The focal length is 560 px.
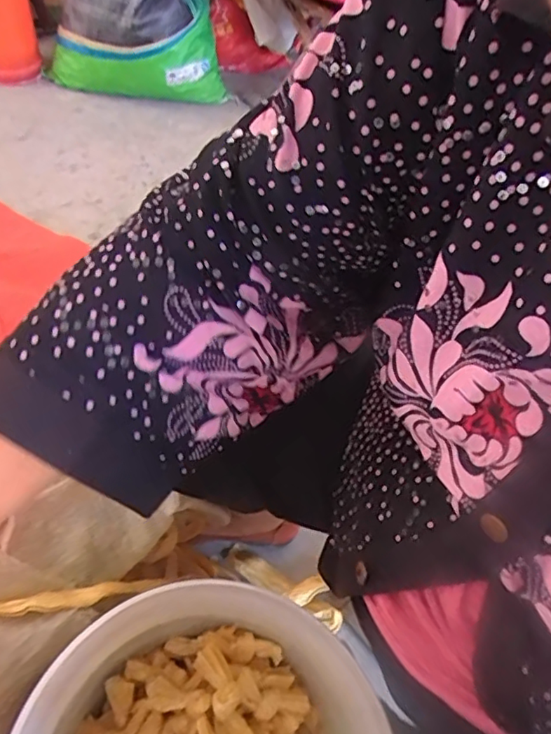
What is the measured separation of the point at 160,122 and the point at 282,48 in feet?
1.381

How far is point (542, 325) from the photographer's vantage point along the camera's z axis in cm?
19.8

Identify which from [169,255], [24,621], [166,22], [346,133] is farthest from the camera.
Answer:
[166,22]

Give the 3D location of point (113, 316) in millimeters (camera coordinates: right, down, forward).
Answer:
(-75, -23, 255)

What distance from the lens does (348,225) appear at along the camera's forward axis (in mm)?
246

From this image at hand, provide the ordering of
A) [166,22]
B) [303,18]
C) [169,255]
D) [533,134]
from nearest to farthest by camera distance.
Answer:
[533,134], [169,255], [166,22], [303,18]

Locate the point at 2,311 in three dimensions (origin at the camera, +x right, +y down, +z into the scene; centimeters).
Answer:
(-28.7, -5.9, 57.4)

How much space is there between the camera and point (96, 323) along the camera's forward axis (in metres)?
0.253

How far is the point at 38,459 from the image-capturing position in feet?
0.799

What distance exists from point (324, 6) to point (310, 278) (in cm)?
109.1

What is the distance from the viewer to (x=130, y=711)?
0.478 metres

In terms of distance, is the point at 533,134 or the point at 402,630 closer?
the point at 533,134

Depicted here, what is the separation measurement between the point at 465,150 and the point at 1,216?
101.0cm

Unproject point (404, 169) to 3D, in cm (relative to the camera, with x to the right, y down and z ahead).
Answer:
(5.3, -8.1, 22.7)

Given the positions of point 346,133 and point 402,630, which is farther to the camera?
point 402,630

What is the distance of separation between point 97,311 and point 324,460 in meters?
0.518

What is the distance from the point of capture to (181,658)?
1.693 feet

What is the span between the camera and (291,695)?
1.608 feet

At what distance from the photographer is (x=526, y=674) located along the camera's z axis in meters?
0.256

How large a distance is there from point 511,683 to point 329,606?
1.438 ft

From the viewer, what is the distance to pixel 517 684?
26.2cm

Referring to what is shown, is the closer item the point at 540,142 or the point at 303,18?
the point at 540,142

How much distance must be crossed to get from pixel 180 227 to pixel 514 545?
0.665 ft
